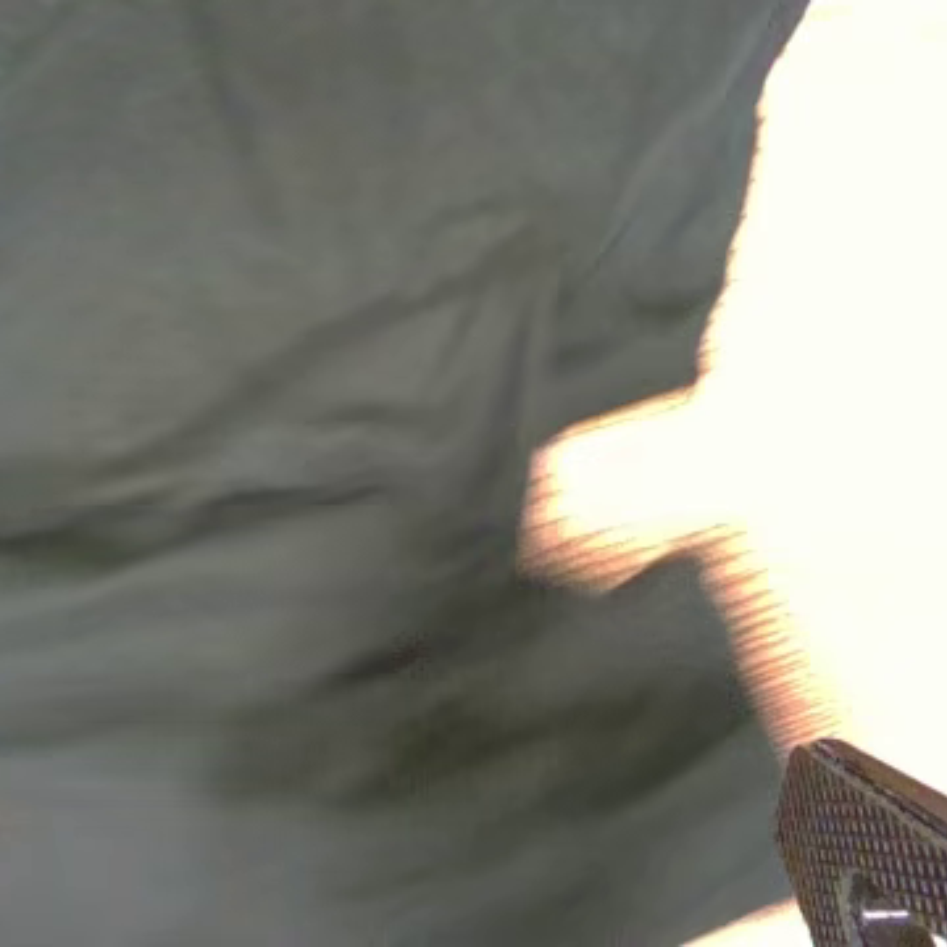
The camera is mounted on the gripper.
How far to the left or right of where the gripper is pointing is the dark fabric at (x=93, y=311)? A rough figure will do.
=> 11 cm to the left
